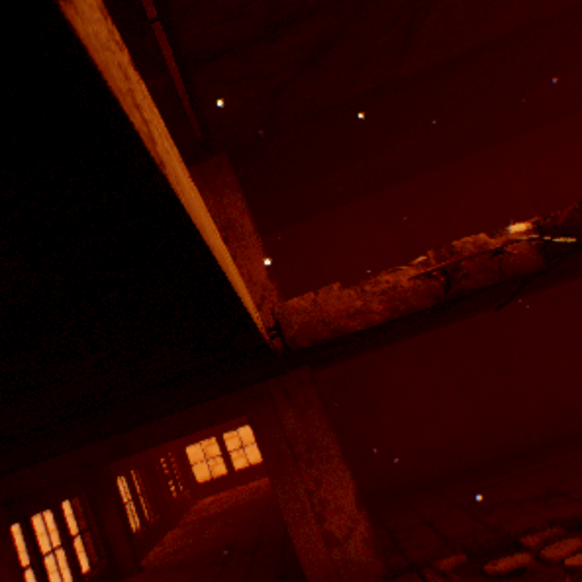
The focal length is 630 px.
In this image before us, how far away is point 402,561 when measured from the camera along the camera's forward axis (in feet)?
26.1

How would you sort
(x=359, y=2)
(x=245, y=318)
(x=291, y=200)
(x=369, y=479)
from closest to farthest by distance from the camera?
(x=245, y=318), (x=359, y=2), (x=291, y=200), (x=369, y=479)

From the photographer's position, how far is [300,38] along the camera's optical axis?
21.8 feet

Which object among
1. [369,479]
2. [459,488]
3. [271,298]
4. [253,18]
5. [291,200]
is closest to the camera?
[253,18]

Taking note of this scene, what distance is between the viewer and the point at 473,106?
10.8 meters

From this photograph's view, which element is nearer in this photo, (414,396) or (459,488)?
(459,488)

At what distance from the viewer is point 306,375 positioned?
796 cm

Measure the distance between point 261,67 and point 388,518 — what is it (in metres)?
7.27

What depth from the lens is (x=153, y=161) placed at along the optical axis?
70 centimetres

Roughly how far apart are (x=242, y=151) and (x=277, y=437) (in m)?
3.83

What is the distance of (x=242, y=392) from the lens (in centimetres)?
792

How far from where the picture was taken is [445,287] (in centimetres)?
479

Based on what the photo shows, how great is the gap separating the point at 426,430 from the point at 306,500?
5.56m

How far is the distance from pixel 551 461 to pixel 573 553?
432 cm

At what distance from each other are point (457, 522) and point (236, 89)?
6.40 metres

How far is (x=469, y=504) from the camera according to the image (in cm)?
973

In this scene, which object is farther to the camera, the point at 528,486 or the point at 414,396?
the point at 414,396

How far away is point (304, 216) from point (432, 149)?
2614 mm

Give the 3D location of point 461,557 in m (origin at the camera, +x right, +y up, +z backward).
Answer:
(1.91, -3.13, -7.62)

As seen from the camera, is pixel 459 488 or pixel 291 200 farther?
pixel 291 200

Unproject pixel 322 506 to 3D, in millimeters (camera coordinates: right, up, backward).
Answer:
(327, -2649, -7697)

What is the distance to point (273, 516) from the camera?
13843mm

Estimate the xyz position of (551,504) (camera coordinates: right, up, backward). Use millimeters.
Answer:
(3180, -2734, -8514)
